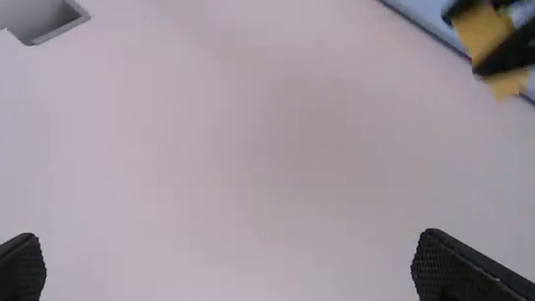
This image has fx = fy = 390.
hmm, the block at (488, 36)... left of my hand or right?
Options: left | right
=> right
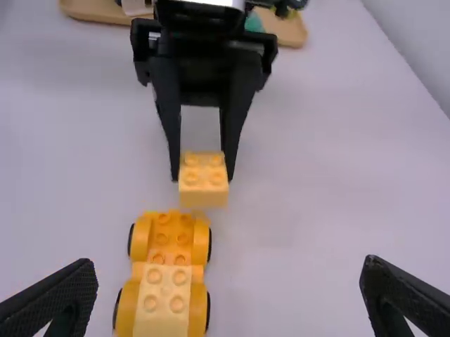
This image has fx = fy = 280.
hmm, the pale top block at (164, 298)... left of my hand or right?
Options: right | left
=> left
